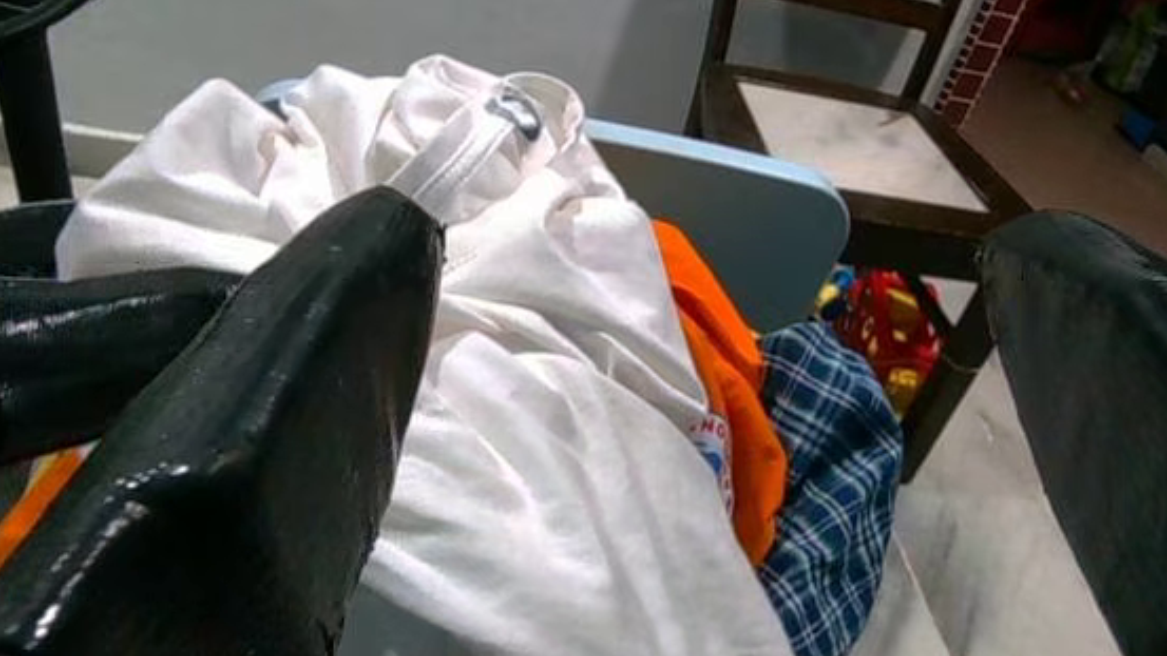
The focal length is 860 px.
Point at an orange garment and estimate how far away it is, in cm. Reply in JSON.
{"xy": [722, 346], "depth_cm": 39.4}
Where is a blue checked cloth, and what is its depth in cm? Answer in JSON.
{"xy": [826, 403], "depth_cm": 39.0}
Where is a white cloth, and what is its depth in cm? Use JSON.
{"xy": [558, 551], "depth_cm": 22.1}
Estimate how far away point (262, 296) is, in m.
0.073
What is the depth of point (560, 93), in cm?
40.4
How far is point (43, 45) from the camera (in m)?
0.649
